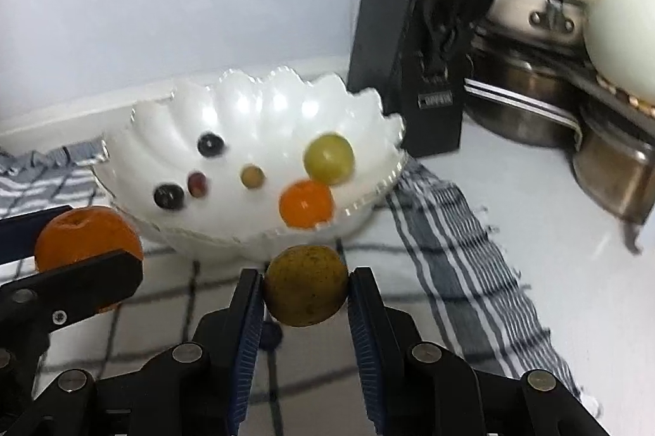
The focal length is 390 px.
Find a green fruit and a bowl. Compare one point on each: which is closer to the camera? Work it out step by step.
Green fruit: pixel (329, 155), depth ≈ 34.8 cm
Bowl: pixel (235, 105), depth ≈ 45.3 cm
Comparison: 34.8 < 45.3
Answer: green fruit
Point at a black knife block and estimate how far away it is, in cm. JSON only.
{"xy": [417, 54], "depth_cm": 36.2}
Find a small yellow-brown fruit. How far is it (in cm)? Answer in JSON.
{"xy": [306, 284], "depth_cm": 11.2}
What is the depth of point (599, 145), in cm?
32.3
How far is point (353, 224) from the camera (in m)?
0.282
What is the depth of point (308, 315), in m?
0.114
